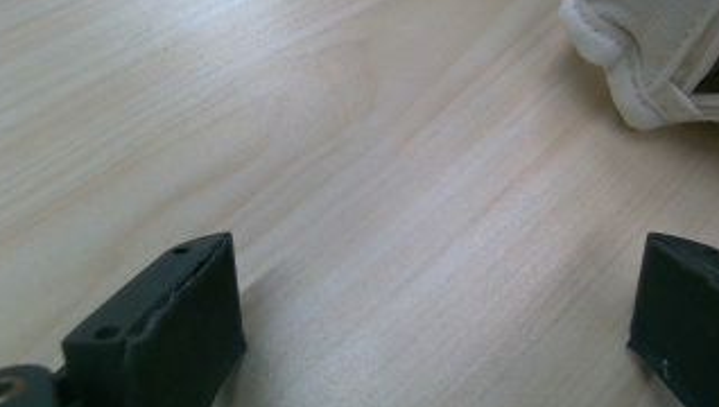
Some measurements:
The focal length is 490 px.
How far does the case at pixel (677, 48) lie from the point of view of this shot?
(A) 40.3 centimeters
(B) 11.3 centimeters
(C) 21.3 centimeters
B
Distance of point (432, 16) from the lens?
(A) 9.2 centimeters
(B) 50.6 centimeters
(C) 16.2 centimeters
(D) 28.7 centimeters
C
Given point (686, 206) and point (134, 3), return the one closer to the camera.
(A) point (686, 206)
(B) point (134, 3)
A
Tell me the distance from the viewpoint to point (213, 243).
(A) 4.8 centimeters
(B) 9.0 centimeters
B
Depth reading at point (87, 82)?
(A) 26.6 centimeters
(B) 46.6 centimeters
(C) 81.6 centimeters
(D) 15.2 centimeters
D
How far away does point (71, 145) sit from the point where this was shot?
(A) 14.0 centimeters
(B) 25.9 centimeters
(C) 7.6 centimeters
(D) 4.1 centimeters
A
How far off is point (369, 55) from whoever took this picture?
(A) 2.0 centimeters
(B) 7.8 centimeters
(C) 15.4 centimeters
(D) 3.9 centimeters
C
